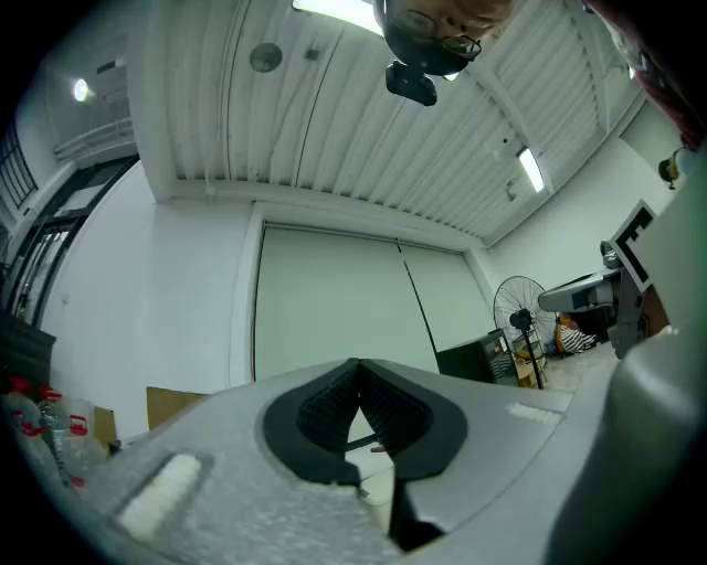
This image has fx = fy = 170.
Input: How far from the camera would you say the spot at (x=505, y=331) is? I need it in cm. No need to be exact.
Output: Roughly 112 centimeters.
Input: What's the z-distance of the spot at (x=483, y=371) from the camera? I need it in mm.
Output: 772 millimeters from the camera.
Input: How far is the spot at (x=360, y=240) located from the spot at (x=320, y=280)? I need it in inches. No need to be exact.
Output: Approximately 32 inches.
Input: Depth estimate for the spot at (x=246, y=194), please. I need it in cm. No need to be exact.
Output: I'd say 140 centimeters.
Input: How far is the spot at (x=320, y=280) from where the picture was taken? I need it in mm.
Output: Close to 1560 millimeters.
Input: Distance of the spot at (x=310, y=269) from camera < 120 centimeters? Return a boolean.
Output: false
